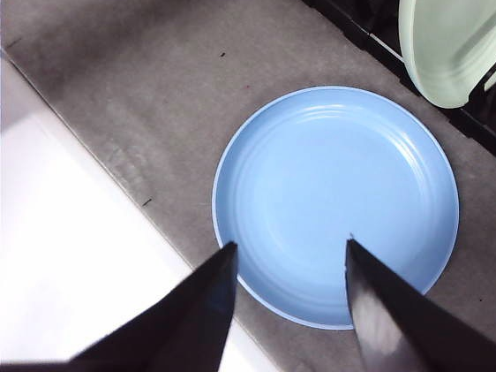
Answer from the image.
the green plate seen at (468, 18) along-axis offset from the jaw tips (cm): 25.2
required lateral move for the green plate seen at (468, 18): right
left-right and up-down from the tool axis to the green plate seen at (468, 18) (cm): 15.0 to the right, 6.0 up
